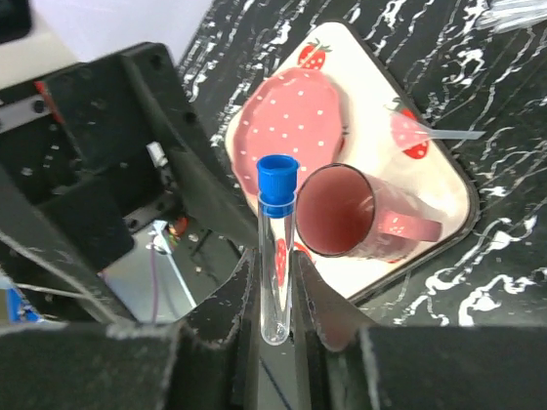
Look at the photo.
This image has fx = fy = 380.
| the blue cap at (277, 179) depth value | 12cm. |
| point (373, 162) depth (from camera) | 46cm. |
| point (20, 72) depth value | 18cm. |
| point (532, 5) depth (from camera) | 35cm. |
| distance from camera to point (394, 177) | 44cm. |
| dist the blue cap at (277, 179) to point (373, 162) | 36cm. |
